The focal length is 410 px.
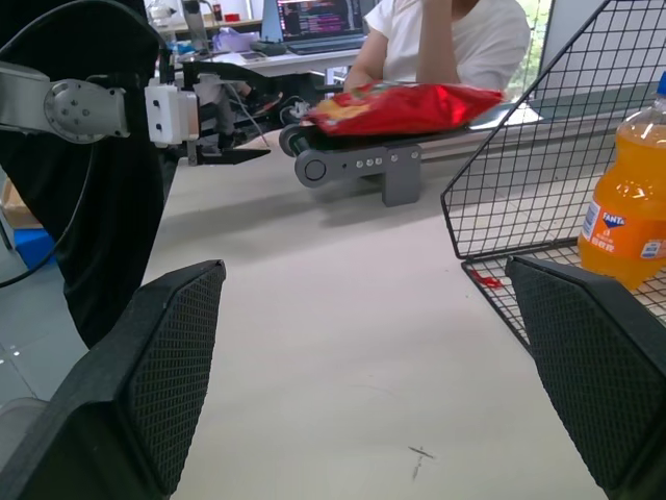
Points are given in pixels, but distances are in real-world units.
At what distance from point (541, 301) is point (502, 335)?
226mm

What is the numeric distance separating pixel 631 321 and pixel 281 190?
486 millimetres

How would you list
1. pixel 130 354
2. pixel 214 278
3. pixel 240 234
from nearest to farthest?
pixel 130 354 → pixel 214 278 → pixel 240 234

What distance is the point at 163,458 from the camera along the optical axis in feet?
0.21

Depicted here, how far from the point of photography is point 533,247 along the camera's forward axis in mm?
379

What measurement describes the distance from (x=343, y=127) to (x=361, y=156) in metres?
0.04

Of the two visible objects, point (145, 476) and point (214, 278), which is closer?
point (145, 476)

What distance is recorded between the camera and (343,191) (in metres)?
0.52

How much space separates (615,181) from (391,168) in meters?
0.21

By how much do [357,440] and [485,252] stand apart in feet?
0.71

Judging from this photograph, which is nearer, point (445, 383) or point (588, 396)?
point (588, 396)

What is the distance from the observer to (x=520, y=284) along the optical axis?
0.309 ft

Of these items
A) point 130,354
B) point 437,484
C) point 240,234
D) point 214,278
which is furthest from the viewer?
point 240,234

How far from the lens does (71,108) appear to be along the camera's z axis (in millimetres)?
372

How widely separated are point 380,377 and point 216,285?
20.0 cm

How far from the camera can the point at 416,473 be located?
0.21 meters

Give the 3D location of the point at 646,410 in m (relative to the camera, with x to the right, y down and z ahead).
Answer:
(0.046, 0.024, 0.060)

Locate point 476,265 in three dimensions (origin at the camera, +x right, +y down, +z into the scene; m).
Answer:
(0.129, 0.017, 0.366)

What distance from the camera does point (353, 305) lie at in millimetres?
331

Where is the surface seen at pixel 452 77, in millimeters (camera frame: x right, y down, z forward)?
(251, -350, 852)

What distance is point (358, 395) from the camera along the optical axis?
258mm

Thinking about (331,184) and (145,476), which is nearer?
(145,476)

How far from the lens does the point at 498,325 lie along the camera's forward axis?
0.30 meters
